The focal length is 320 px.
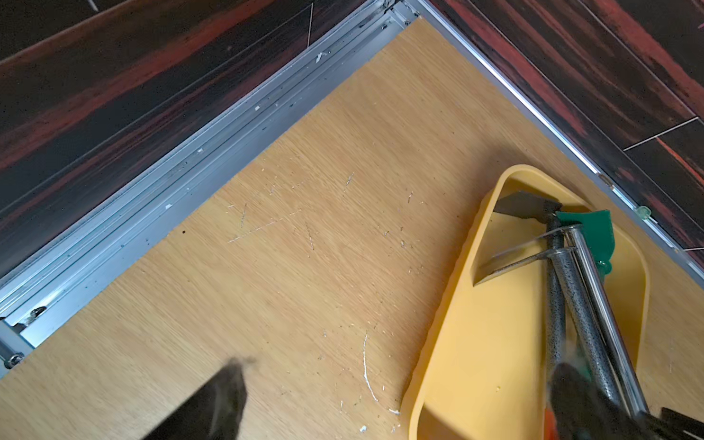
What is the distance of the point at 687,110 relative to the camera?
36.1 cm

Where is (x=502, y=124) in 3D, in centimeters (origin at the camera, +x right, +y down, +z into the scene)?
(24.8, -14.6, 48.7)

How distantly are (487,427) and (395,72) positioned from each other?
0.458 metres

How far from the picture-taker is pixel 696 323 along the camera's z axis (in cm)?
47.2

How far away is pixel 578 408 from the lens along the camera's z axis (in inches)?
3.01

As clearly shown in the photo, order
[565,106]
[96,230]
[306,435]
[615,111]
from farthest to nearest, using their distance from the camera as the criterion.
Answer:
[565,106], [615,111], [96,230], [306,435]

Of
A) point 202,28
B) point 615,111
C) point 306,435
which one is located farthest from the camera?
point 615,111

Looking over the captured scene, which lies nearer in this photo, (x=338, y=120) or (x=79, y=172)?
(x=79, y=172)

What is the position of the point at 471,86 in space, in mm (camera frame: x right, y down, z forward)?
(198, -205, 492)

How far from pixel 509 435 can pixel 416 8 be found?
2.004 ft

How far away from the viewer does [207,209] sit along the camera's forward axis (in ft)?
1.236

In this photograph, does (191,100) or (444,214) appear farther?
(444,214)

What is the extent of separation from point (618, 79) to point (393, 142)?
1.074ft

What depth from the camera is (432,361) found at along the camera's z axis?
1.000ft

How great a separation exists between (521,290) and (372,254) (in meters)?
0.213

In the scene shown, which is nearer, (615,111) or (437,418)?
(437,418)

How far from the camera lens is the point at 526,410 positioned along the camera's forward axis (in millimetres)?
383

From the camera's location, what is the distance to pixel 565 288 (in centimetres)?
34.8

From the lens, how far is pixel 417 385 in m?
0.314

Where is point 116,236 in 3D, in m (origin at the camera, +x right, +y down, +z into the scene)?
(-0.250, 0.015, 0.378)

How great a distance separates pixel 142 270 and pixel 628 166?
68.9 cm

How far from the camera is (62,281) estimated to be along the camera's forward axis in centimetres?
36.5

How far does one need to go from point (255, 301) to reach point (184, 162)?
18.8 centimetres
